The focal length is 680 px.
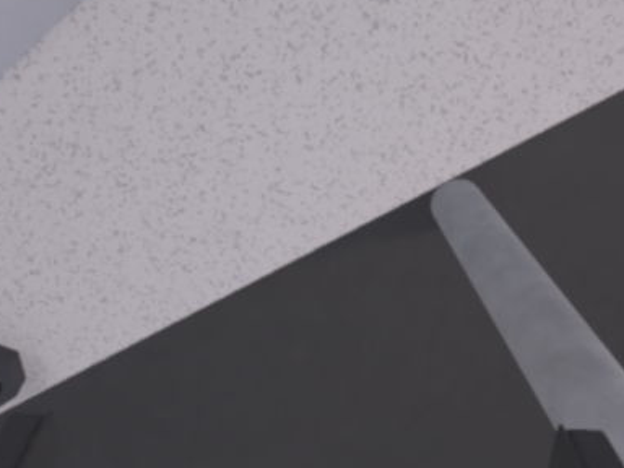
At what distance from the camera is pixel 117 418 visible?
4.510 feet

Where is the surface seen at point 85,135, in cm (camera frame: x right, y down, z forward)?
(-10.9, -4.7, 32.4)

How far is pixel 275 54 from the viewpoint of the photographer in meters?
0.31

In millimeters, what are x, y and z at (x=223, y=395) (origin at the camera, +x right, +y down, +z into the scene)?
(-179, 327, 1366)

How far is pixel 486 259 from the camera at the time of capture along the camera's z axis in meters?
0.95

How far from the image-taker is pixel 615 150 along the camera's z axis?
120.1cm

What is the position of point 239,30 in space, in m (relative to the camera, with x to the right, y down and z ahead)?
(-0.033, -0.092, 0.309)

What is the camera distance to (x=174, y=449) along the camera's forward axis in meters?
1.42

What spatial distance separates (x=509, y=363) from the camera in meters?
1.37

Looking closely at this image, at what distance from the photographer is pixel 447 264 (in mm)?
1272

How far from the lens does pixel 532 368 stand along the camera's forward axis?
752mm

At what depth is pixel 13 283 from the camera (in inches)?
13.93
